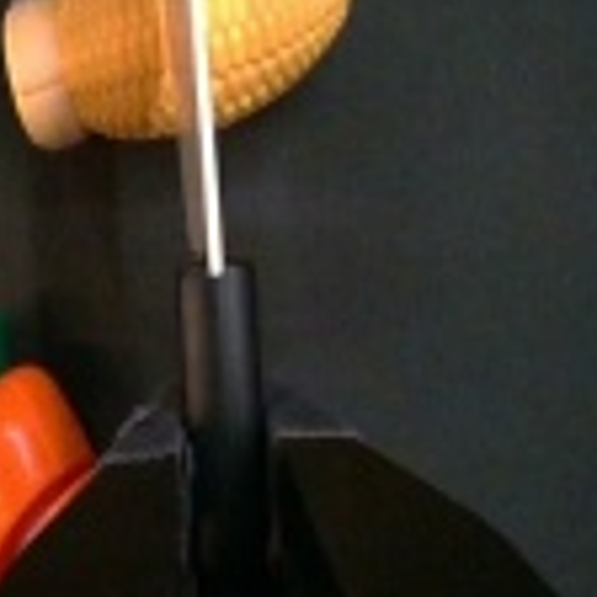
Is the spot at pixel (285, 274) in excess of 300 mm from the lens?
No.

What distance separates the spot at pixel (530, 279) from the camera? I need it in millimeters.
Along the camera's viewing axis, the spot at pixel (530, 279) is 219 mm out.

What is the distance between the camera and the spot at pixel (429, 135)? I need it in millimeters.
The spot at pixel (429, 135) lies at roughly 216 mm from the camera.

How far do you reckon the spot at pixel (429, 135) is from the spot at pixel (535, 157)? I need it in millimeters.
Taking depth into account, the spot at pixel (429, 135) and the spot at pixel (535, 157) are 27 mm apart.

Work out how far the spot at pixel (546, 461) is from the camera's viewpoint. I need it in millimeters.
The camera sees the spot at pixel (546, 461) at a depth of 221 mm.

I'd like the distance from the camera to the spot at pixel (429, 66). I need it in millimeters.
The camera is separated from the spot at pixel (429, 66) by 215 mm.

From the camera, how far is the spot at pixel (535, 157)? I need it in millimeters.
As far as I can tell, the spot at pixel (535, 157) is 219 mm from the camera.

